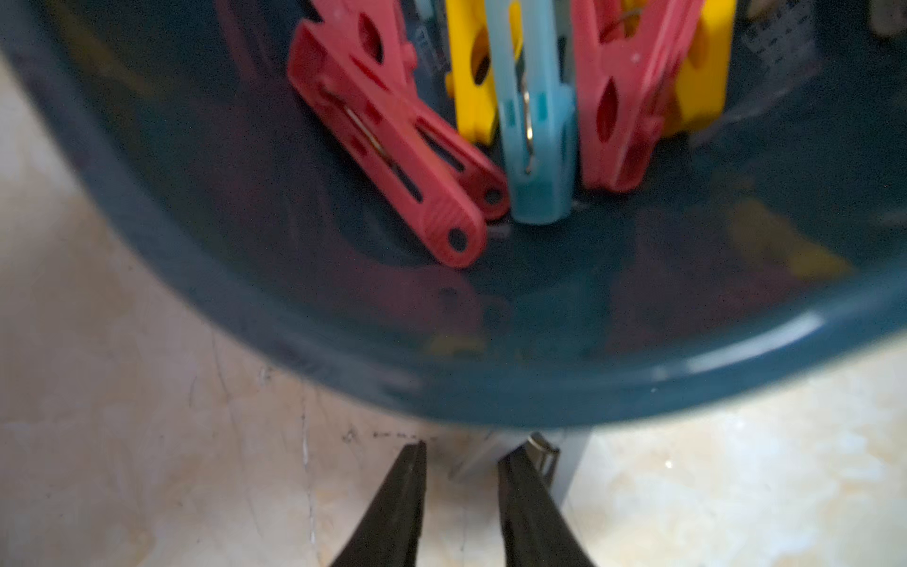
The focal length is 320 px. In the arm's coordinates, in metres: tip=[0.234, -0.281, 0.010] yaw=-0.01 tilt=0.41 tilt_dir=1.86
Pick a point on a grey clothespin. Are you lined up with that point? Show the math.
Grey clothespin: pixel (572, 457)
Where the gripper would land: (458, 453)
Error right in the image ≈ 0.034 m
Error up in the image ≈ 0.001 m
Image right, in the arm's axes = (cos(yaw), sin(yaw)) = (cos(-0.01), sin(-0.01)) = (1.000, -0.010)
Image up, in the arm's axes = (-sin(yaw), cos(yaw)) = (0.010, 1.000)
Move = error right × image right + error up × image up = 0.034 × (1.000, -0.010) + 0.001 × (0.010, 1.000) = (0.034, 0.001) m
Goal = tip + move = (0.234, -0.281) + (0.034, 0.001) = (0.268, -0.280) m
Distance to move = √(0.034² + 0.001²) = 0.034 m
Lined up (within 0.02 m)? 0.034 ≥ 0.02, so no
